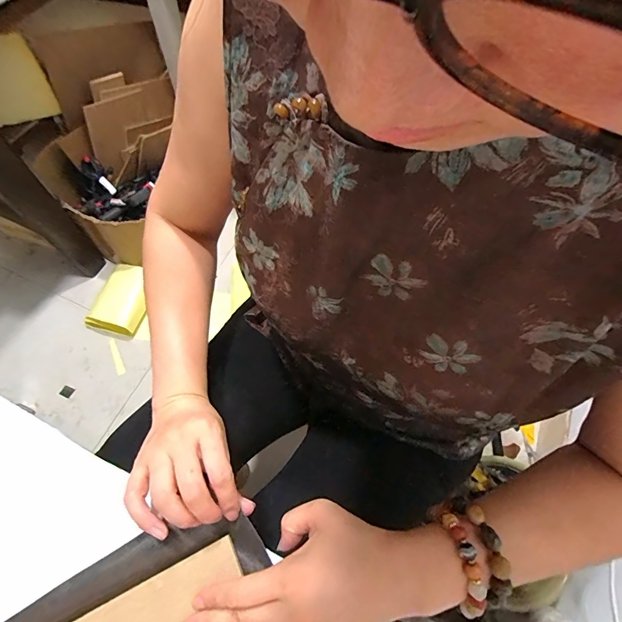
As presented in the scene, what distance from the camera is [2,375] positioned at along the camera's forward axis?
1.080m

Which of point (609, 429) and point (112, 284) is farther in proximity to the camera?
point (112, 284)

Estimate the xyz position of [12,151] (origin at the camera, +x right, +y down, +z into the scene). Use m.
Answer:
(-0.789, -0.422, 0.975)

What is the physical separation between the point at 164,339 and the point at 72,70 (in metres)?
0.912

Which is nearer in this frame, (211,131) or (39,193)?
(211,131)

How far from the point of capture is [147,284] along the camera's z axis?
39.7cm

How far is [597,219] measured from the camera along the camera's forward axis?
0.165m

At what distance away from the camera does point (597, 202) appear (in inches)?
6.26

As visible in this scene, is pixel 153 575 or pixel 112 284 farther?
pixel 112 284

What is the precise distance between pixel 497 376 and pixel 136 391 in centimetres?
111.1

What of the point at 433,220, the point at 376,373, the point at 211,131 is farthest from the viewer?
the point at 211,131

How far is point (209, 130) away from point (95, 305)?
40.05 inches

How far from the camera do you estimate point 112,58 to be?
957 mm

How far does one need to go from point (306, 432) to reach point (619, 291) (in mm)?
437

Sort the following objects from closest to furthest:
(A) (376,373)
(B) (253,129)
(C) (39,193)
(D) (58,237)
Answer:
(B) (253,129) < (A) (376,373) < (C) (39,193) < (D) (58,237)

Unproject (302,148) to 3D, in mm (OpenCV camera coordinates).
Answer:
(-5, -99, 225)

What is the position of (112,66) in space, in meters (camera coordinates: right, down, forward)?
(-0.523, -0.645, 0.973)

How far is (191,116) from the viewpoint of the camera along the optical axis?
12.46 inches

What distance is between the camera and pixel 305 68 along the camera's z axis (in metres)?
0.210

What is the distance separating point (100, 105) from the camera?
3.213 feet

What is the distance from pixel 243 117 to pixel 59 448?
41.7cm

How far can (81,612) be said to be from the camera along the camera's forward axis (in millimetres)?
285

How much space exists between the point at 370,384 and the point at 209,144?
0.259 m
